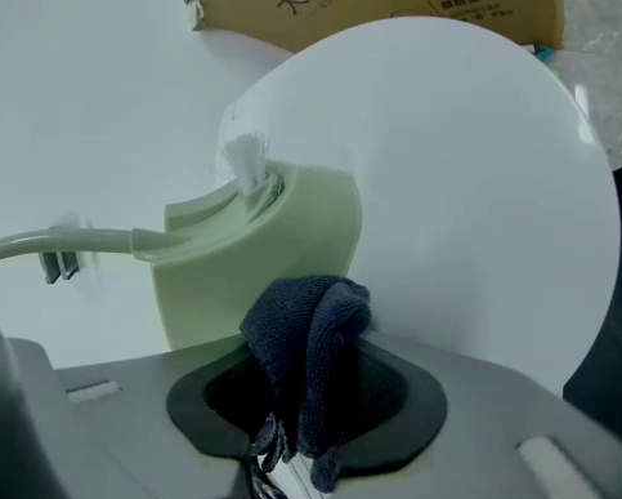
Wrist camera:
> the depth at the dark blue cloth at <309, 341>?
approx. 3.3 in
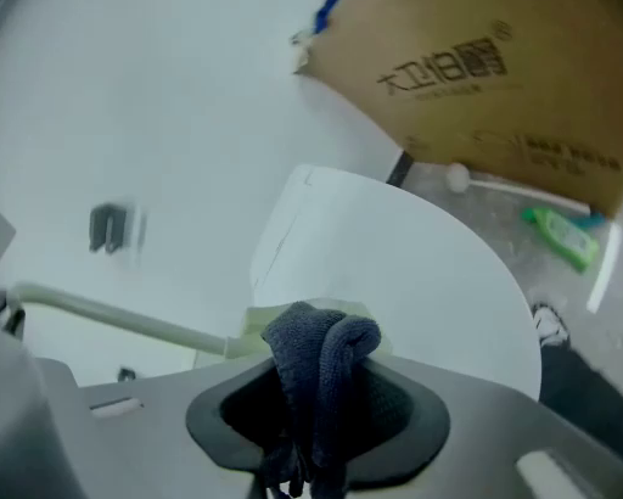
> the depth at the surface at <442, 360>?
approx. 4.3 in
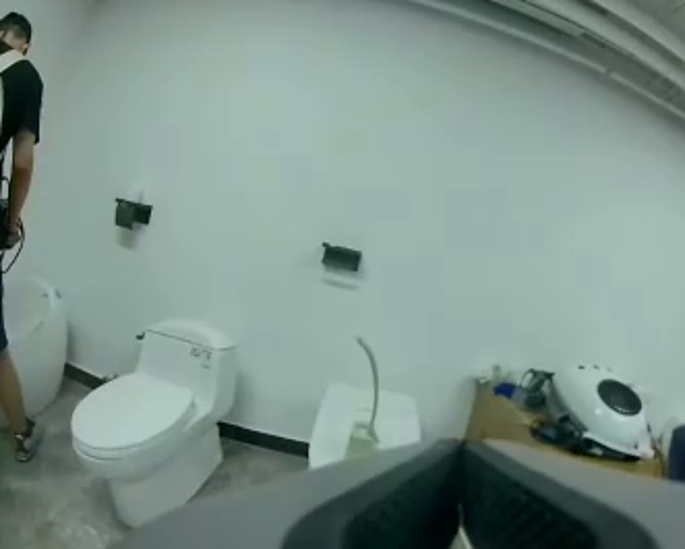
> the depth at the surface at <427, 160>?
approx. 57.4 in
